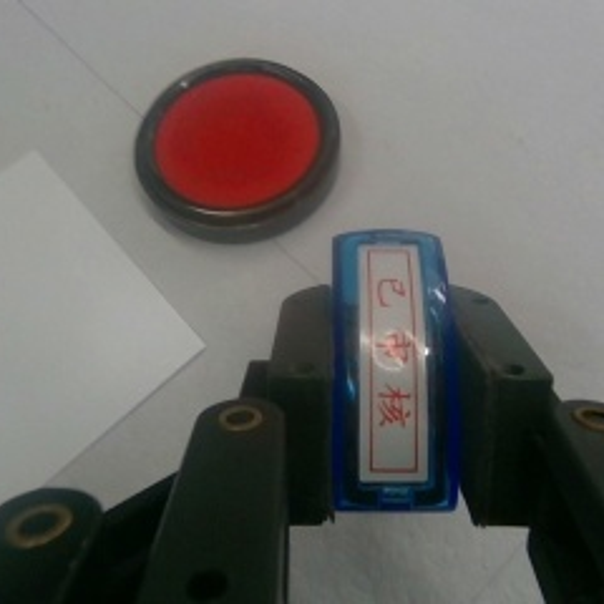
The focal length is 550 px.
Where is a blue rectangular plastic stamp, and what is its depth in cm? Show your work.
Position in the image: (393, 376)
Opposite edges: (393, 232), (397, 509)
Span in the image = sqrt((397 - 393)**2 + (509 - 232)**2) = 277 px
Real span ~ 4.5 cm
Distance = focal length * real span / span in the image = 550 * 4.5 / 277 = 8.9 cm
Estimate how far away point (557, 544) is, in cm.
7.0
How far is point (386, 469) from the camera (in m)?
0.083
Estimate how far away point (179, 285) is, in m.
0.175
